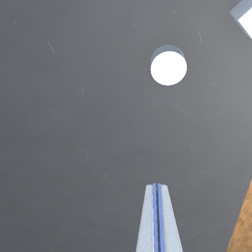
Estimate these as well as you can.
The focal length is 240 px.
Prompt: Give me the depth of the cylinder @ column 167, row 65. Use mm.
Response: 335 mm

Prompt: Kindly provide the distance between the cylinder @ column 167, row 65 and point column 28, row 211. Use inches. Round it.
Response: 21 in

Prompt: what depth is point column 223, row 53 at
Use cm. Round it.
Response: 34 cm

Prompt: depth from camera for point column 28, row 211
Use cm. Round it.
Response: 64 cm

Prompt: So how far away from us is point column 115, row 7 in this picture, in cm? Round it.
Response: 32 cm

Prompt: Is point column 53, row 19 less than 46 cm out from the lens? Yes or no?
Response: yes

